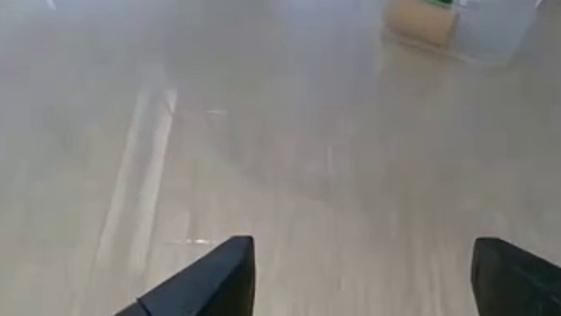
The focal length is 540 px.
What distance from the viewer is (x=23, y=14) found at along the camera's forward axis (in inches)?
20.13

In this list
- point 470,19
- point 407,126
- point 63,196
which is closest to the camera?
point 63,196

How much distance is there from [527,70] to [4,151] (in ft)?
1.405

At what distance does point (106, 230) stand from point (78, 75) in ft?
0.547

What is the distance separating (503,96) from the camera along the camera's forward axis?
1.447ft

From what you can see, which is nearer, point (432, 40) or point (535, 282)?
point (535, 282)

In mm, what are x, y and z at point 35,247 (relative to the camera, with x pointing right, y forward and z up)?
(-152, 336, -56)

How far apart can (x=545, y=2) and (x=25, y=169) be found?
1.660 feet

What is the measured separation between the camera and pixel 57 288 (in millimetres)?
316

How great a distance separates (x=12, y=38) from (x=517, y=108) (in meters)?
0.439

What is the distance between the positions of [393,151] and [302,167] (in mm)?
70

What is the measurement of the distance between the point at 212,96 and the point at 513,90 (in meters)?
0.252

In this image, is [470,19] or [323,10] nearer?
[470,19]

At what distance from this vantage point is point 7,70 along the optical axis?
17.93 inches

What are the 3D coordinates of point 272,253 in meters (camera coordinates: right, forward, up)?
(-0.005, 0.335, -0.060)

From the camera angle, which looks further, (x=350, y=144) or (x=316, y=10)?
(x=316, y=10)

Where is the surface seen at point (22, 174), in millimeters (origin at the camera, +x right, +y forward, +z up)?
(-179, 377, -12)

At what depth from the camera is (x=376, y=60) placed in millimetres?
471

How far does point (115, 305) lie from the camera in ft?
1.017

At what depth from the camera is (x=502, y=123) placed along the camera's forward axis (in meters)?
0.419

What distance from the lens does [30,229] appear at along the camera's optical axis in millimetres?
345

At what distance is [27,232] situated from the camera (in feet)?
1.128

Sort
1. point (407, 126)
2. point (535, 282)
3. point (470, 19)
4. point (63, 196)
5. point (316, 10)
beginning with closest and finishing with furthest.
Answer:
1. point (535, 282)
2. point (63, 196)
3. point (407, 126)
4. point (470, 19)
5. point (316, 10)
